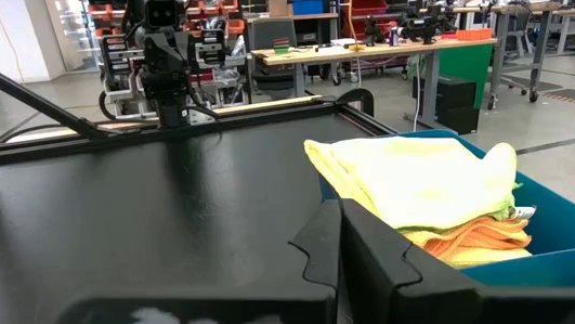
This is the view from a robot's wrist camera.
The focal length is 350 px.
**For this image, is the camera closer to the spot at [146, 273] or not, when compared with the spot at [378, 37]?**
Yes.

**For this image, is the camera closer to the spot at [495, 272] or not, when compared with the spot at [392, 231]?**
No.

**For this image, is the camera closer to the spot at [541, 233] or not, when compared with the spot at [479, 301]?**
No.

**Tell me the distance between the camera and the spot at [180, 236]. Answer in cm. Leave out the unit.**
38.9

